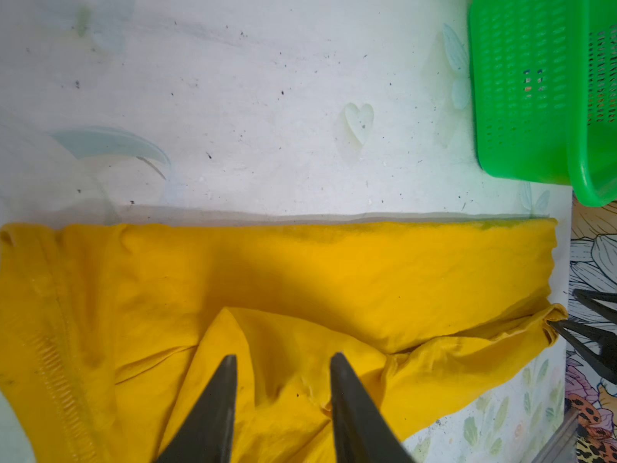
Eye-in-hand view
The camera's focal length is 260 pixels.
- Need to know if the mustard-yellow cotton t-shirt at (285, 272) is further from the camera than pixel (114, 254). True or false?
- true
